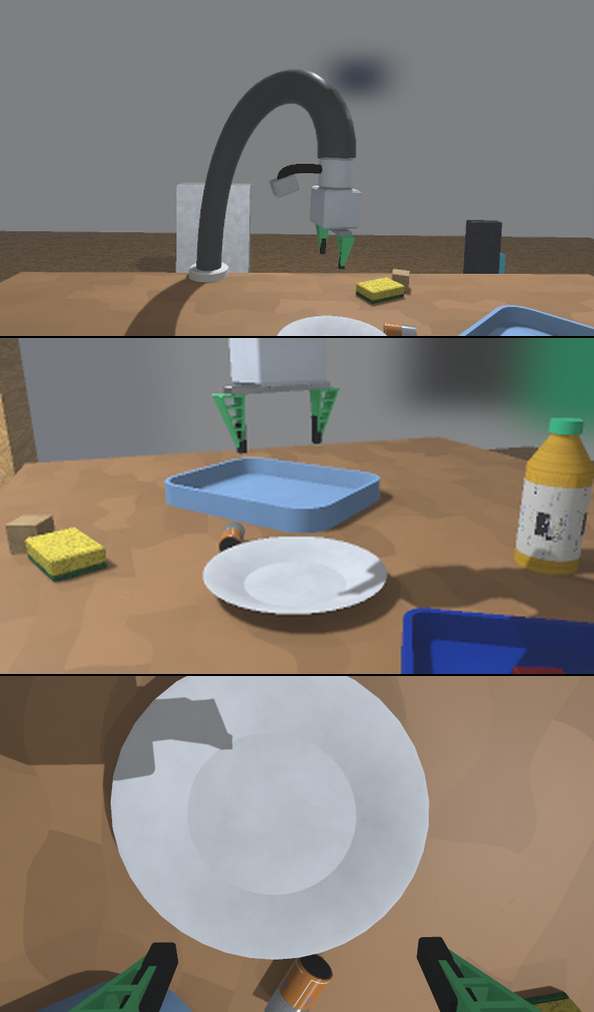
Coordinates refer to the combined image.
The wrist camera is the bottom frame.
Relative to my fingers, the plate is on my left.
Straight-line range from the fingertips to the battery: 15.7 cm.
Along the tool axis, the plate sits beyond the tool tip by 13.6 cm.
